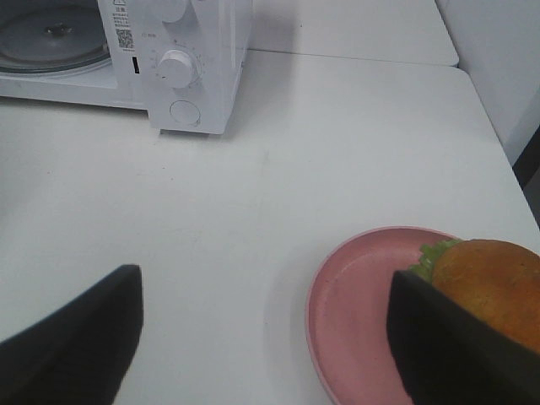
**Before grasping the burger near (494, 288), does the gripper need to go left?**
no

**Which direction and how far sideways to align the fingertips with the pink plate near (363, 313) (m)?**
right by 0.086m

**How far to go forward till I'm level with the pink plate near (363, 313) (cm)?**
20.7cm

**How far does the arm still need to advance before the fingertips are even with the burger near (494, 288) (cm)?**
14.0cm

